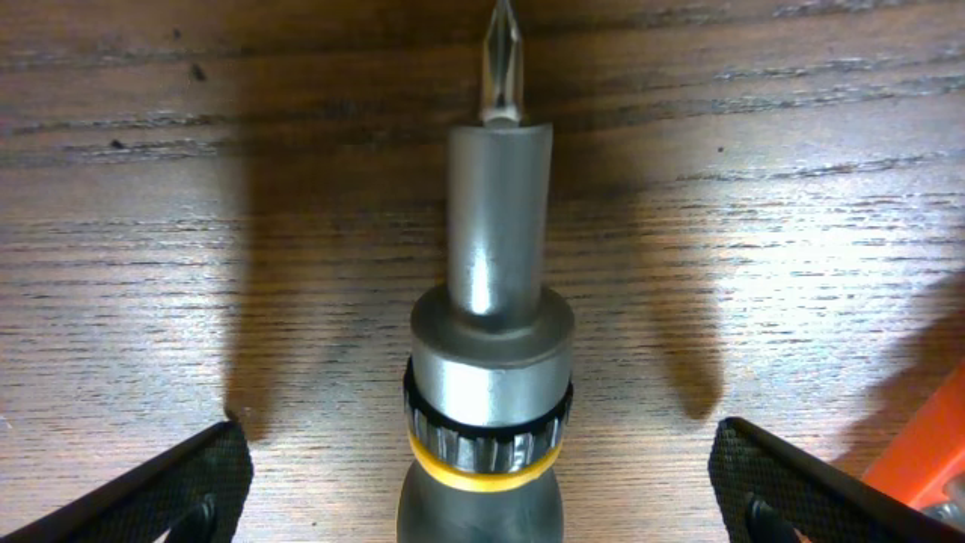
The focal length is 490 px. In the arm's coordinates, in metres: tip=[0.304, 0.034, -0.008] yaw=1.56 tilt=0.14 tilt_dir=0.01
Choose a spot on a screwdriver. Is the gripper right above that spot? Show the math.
Screwdriver: at (490, 302)
Going straight down, the gripper lands at: (479, 424)
Gap right in the picture ≈ 0.002 m
Gap up in the picture ≈ 0.045 m
Picture right, in the arm's axes = (cos(yaw), sin(yaw)) = (cos(1.56), sin(1.56)) = (0.011, 1.000)
Picture up, in the arm's axes = (-sin(yaw), cos(yaw)) = (-1.000, 0.011)
Move = gap right × picture right + gap up × picture up = 0.002 × (0.011, 1.000) + 0.045 × (-1.000, 0.011) = (-0.045, 0.002) m
Target = tip + move = (0.304, 0.034) + (-0.045, 0.002) = (0.259, 0.036) m
Length of the move = √((-0.045)² + 0.002²) = 0.045 m
Lined up (within 0.02 m)? 0.045 ≥ 0.02, so no
